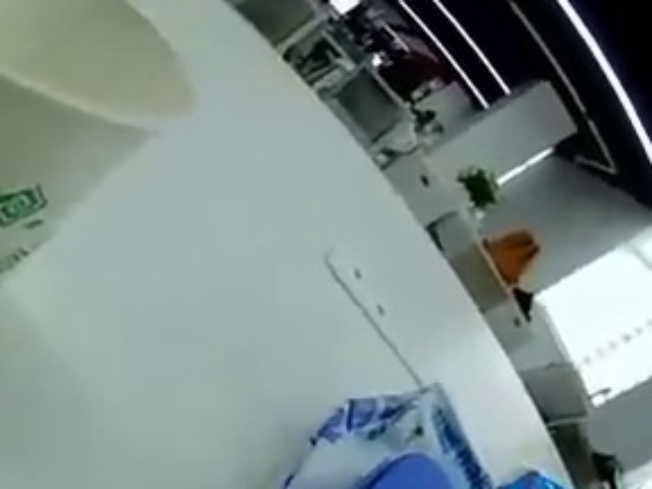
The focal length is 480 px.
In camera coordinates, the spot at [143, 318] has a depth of 20 cm.
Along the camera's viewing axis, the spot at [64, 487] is 12 cm out.
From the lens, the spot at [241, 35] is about 76 cm away.
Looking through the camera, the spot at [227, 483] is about 18 cm away.
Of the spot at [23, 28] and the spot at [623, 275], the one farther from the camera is the spot at [623, 275].
